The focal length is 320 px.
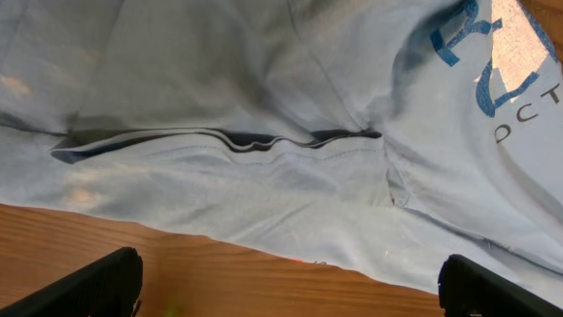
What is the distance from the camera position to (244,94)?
0.18 m

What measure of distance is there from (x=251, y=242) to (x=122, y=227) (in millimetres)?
98

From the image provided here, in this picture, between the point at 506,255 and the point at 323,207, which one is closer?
the point at 323,207

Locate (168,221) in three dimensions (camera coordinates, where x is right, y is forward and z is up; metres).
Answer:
(-0.083, 0.237, -0.046)

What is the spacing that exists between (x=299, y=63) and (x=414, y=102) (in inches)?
3.11

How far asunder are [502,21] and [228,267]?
0.876 ft

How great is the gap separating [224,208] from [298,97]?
0.10 meters

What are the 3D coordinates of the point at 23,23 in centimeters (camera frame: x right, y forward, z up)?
(-11.8, 14.7, 6.2)

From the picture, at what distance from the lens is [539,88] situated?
0.20 m

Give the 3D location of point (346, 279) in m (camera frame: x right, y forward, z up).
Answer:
(0.066, 0.317, -0.122)

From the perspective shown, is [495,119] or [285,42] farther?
[495,119]

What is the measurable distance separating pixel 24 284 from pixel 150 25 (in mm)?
247

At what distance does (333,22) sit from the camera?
0.527 feet

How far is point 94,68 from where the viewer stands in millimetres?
163

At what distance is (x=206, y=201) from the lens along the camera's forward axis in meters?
0.23

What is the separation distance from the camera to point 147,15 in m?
0.15

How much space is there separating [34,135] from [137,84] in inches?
2.76

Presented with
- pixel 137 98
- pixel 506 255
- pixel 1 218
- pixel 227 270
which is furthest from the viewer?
pixel 506 255

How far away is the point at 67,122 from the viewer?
18.0cm

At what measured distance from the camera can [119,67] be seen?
0.538 ft

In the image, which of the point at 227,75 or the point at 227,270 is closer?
the point at 227,75

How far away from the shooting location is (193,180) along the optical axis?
0.707ft

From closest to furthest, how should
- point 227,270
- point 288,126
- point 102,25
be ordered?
point 102,25, point 288,126, point 227,270
